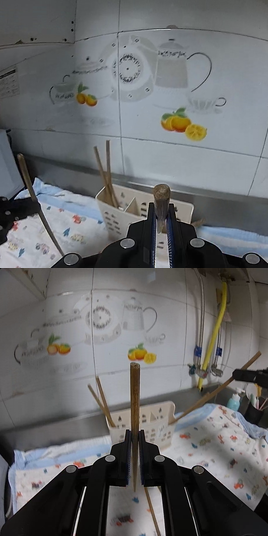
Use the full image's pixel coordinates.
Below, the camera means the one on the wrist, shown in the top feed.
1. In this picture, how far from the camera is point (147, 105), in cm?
39.1
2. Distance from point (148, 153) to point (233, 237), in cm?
31.8
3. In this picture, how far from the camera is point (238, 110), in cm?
31.6
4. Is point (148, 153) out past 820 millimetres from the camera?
No.
